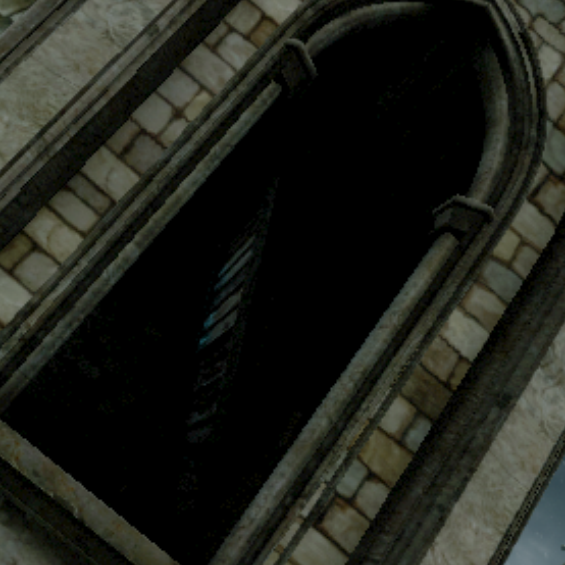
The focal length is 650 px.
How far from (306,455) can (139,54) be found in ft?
9.06

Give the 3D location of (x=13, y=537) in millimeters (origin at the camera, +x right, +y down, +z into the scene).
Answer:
(-1455, 1381, 3189)

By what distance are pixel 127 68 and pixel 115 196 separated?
0.82 metres

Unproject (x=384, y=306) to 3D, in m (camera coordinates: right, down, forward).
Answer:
(1.19, 0.37, 8.62)

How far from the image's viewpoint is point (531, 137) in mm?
5489

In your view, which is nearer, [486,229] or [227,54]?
[227,54]

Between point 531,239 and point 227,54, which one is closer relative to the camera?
point 227,54

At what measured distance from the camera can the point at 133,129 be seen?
4230 millimetres

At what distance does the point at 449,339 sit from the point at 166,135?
7.61 ft

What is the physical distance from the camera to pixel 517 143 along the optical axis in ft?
17.9

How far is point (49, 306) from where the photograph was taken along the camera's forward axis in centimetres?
372

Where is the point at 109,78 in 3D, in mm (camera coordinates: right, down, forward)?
(-1093, -1229, 4065)

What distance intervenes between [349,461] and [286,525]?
0.56 m

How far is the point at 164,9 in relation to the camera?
433cm

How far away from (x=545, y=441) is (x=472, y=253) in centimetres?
136

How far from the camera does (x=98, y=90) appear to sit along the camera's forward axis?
4024mm

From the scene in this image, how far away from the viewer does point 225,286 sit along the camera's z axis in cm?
1177

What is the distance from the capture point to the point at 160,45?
4.36m

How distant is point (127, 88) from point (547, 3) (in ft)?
11.7

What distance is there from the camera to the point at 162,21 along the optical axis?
4.32 meters
